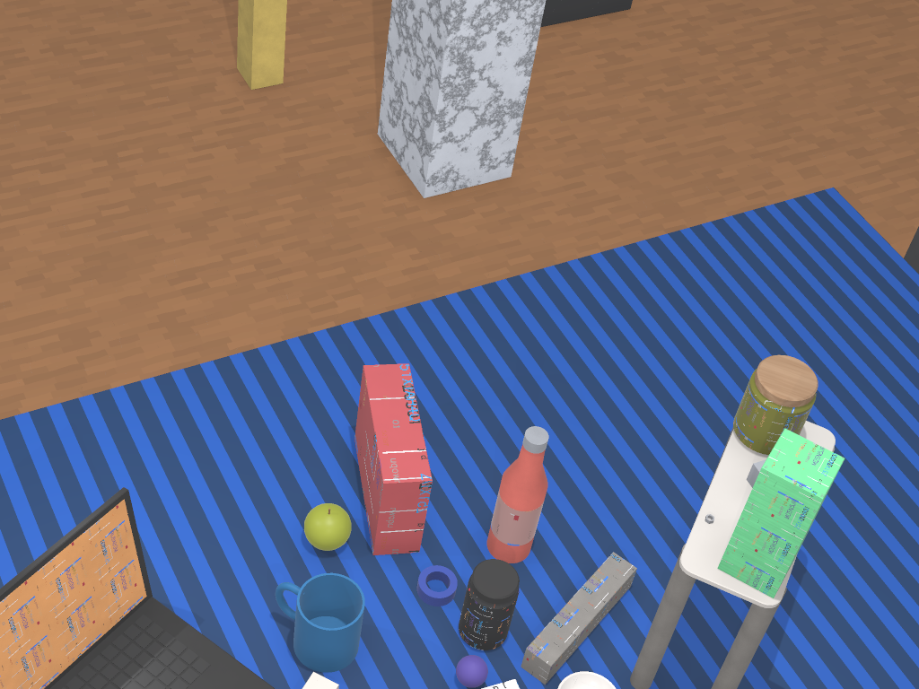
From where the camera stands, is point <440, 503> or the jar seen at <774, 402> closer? The nearer one is the jar seen at <774, 402>.
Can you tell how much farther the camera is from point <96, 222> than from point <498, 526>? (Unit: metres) 1.40 metres more distance.
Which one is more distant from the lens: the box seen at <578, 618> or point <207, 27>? Point <207, 27> is further away.
